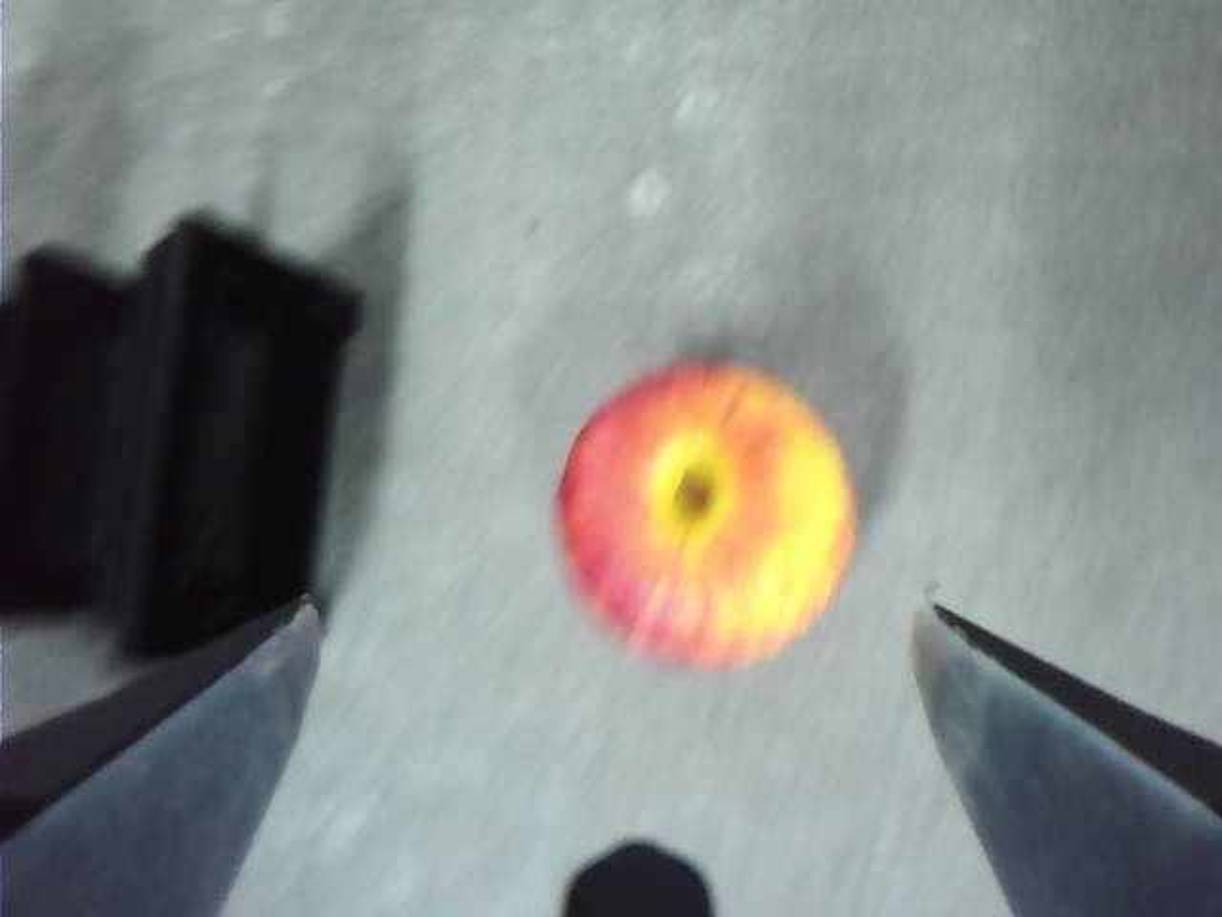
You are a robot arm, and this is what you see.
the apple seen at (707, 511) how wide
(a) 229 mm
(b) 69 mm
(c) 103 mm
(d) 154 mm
(b) 69 mm
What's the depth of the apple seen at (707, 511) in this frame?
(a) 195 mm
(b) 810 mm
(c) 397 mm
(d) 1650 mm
(a) 195 mm
